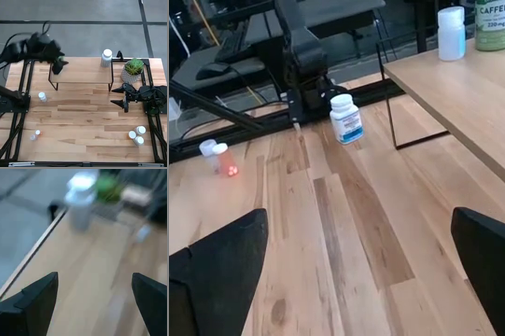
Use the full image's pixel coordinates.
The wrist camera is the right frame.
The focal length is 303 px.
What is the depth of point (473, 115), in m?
0.28
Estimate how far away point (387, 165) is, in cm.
48.8
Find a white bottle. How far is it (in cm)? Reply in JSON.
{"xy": [346, 119], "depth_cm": 54.3}
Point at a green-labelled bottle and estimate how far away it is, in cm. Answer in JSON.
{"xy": [495, 24], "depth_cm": 37.5}
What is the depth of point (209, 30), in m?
3.25
